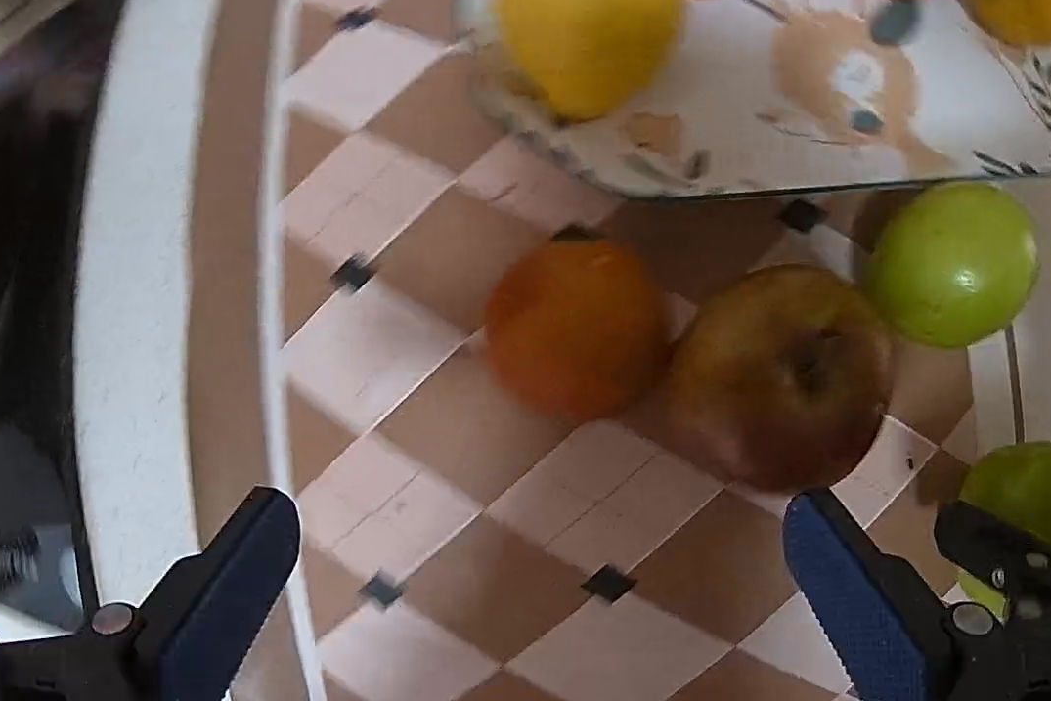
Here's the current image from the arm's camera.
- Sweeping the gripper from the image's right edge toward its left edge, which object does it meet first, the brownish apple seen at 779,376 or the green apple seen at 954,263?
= the green apple
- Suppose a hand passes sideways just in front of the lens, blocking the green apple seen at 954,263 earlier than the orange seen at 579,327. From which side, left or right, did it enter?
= right
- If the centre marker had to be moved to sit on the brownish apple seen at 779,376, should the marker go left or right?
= right
